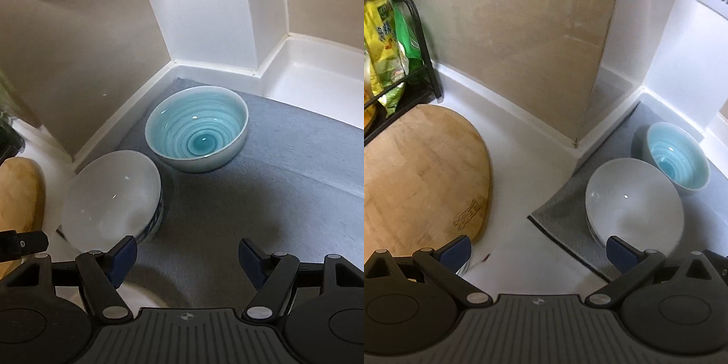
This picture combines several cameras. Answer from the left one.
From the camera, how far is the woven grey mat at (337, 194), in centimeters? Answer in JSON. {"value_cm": 22.6}
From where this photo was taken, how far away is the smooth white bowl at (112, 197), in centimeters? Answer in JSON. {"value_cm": 27.4}
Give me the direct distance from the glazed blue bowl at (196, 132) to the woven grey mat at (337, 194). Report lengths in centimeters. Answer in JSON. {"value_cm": 19.0}
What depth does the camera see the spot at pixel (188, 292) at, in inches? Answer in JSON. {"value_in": 8.6}
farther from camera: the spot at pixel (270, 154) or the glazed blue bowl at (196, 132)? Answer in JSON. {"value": "glazed blue bowl at (196, 132)"}
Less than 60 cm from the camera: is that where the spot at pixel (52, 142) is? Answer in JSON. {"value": true}
